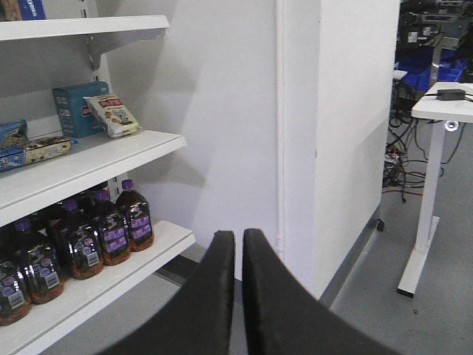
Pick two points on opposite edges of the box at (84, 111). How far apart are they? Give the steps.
Actual size ≈ 14.5 cm
Endpoints: (79, 84), (89, 134)
Size in the image = √((89 - 79)² + (134 - 84)²) = 51 px
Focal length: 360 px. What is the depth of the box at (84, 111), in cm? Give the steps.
Distance = focal length × actual size / size in the image = 360 × 14.5 / 51 = 102.4 cm
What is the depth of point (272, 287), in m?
0.082
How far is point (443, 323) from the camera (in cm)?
122.5
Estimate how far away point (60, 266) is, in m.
0.936
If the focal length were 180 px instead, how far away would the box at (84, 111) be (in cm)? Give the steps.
Distance = focal length × actual size / size in the image = 180 × 14.5 / 51 = 51.2 cm
